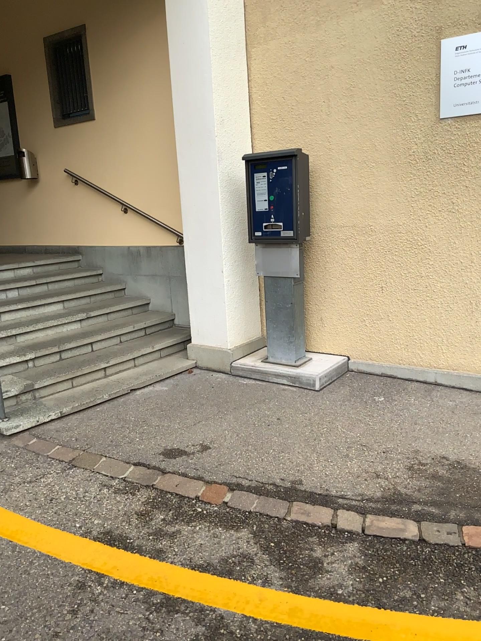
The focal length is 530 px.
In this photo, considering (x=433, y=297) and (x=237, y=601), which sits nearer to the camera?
(x=237, y=601)

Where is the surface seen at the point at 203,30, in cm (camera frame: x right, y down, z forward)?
(-27, -213, 400)

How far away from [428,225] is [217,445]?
218 cm

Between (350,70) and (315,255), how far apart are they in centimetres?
142

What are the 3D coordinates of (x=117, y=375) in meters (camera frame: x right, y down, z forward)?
(-0.97, 0.49, 4.23)

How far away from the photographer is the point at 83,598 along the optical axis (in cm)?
207

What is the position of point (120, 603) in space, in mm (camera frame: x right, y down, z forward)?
(-458, 1114, 2043)

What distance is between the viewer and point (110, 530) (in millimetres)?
2467

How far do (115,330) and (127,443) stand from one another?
1.75 meters

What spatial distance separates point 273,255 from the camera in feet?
13.5

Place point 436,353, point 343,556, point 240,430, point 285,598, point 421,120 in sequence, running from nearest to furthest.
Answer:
point 285,598 → point 343,556 → point 240,430 → point 421,120 → point 436,353

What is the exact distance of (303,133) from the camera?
4250 mm

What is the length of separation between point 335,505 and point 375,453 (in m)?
0.56

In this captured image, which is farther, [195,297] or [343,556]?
[195,297]

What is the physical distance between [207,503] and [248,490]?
22cm

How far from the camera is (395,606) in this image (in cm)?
199

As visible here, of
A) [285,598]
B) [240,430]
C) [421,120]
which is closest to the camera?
[285,598]

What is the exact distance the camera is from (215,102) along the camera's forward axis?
4125 millimetres

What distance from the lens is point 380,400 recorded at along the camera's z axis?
3779 mm

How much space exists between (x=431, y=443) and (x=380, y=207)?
1.81 meters

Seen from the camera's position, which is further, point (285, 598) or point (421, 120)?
point (421, 120)

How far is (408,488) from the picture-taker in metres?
2.69

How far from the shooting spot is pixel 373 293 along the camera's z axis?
13.8ft
